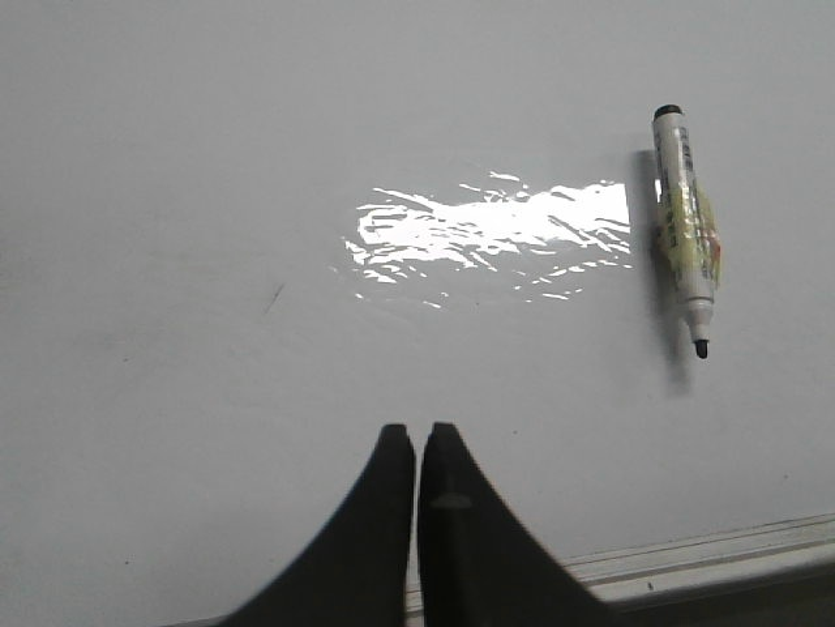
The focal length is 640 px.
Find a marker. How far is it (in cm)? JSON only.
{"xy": [688, 235], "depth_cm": 29.1}
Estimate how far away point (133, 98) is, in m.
0.33
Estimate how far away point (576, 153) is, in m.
0.34
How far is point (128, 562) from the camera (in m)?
0.24
